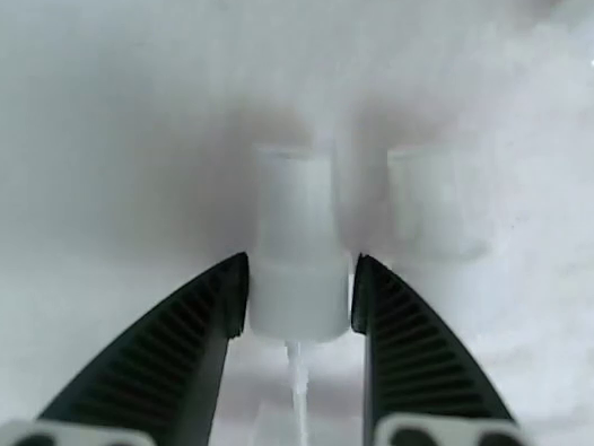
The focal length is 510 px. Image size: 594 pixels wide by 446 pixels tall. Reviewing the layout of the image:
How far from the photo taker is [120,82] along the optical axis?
116 millimetres

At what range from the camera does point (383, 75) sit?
11.6cm

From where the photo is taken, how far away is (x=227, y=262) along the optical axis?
13.1cm

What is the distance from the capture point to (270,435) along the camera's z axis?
0.537 ft

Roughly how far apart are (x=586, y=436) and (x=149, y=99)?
0.507 feet

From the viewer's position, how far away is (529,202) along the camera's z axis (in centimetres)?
12.7

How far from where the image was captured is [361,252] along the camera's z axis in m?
0.14

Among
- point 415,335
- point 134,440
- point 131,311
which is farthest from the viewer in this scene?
point 131,311

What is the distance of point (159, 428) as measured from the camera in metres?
0.08

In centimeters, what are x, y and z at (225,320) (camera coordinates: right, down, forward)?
(-1.7, 2.3, 12.2)

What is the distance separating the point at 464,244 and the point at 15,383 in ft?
0.44

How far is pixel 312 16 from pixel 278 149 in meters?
0.03

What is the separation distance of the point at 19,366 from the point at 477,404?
5.05 inches

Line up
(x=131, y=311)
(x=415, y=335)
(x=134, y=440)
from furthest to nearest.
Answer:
(x=131, y=311), (x=415, y=335), (x=134, y=440)

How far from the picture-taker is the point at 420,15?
11.3 cm

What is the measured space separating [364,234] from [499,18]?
0.06 m

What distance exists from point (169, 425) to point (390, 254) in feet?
0.24

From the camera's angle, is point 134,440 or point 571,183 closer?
point 134,440

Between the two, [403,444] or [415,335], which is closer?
[403,444]

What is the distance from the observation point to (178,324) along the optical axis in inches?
4.25

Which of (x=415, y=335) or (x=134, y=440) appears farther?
(x=415, y=335)

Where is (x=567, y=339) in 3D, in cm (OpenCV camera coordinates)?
(7.4, 3.2, 14.1)

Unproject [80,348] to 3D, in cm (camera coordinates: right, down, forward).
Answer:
(-6.2, 3.6, 14.6)
